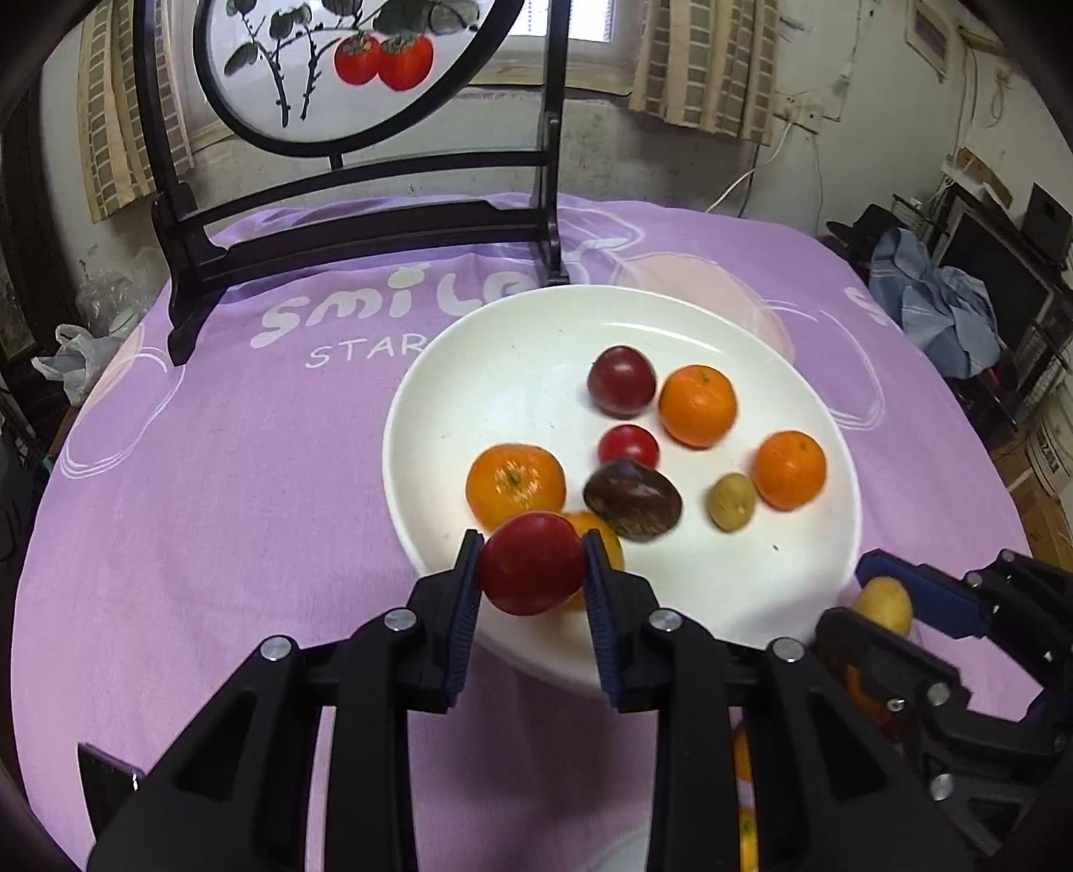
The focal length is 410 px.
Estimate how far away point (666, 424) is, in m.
0.214
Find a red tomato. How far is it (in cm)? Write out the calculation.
Location: (530, 567)
Edge pixels: (509, 520), (553, 607)
Size in the image = sqrt((553 - 509)^2 + (607 - 520)^2) = 97 px
Actual size ≈ 2.6 cm
Depth = focal length * actual size / size in the image = 410 * 2.6 / 97 = 11.0 cm
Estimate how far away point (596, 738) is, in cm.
13.4
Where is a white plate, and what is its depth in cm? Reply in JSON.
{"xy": [504, 373], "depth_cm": 24.2}
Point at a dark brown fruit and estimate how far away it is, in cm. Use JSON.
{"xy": [638, 504], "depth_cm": 15.8}
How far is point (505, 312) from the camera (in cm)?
25.2
